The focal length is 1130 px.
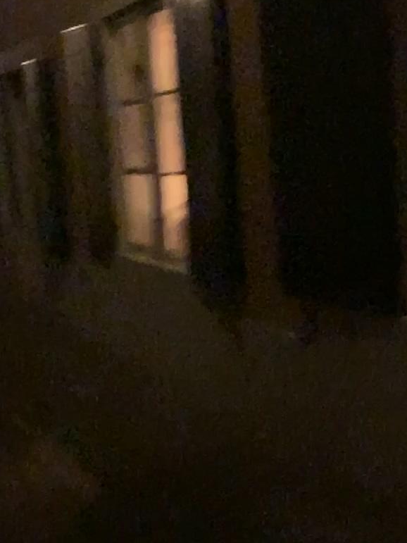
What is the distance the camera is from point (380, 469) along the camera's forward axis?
13.4ft

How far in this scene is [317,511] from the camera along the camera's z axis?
4300 millimetres

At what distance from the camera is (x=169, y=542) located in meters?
4.20

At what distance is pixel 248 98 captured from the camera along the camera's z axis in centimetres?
469

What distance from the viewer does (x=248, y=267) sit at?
4906 mm

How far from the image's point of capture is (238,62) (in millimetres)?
4759
